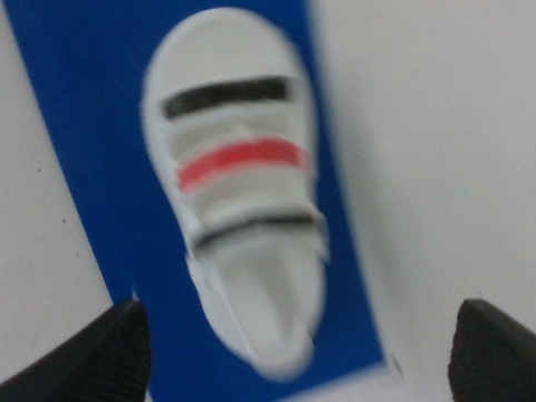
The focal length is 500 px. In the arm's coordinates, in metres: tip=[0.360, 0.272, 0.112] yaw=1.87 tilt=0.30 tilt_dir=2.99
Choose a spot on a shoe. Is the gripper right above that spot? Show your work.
Shoe: pixel (237, 212)
Going straight down, the gripper lands at: (274, 278)
Error right in the picture ≈ -0.012 m
Error up in the picture ≈ 0.023 m
Picture right, in the arm's axes = (cos(yaw), sin(yaw)) = (cos(1.87), sin(1.87)) = (-0.295, 0.956)
Picture up, in the arm's axes = (-sin(yaw), cos(yaw)) = (-0.956, -0.295)
Move = error right · picture right + error up · picture up = -0.012 · (-0.295, 0.956) + 0.023 · (-0.956, -0.295) = (-0.018, -0.018) m
Goal = tip + move = (0.360, 0.272) + (-0.018, -0.018) = (0.342, 0.254) m
Distance to move = √((-0.018)² + (-0.018)²) = 0.025 m
Lined up (within 0.02 m)? 0.025 ≥ 0.02, so no
